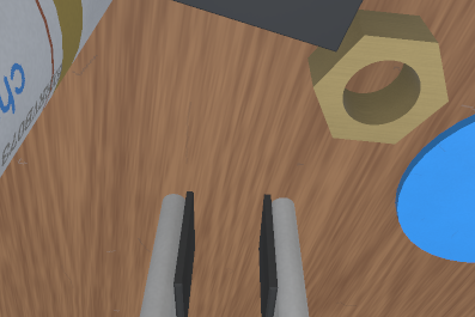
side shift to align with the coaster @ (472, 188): 10 cm right
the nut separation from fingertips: 9 cm
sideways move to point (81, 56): 6 cm left
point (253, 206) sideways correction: 1 cm right
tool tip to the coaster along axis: 7 cm
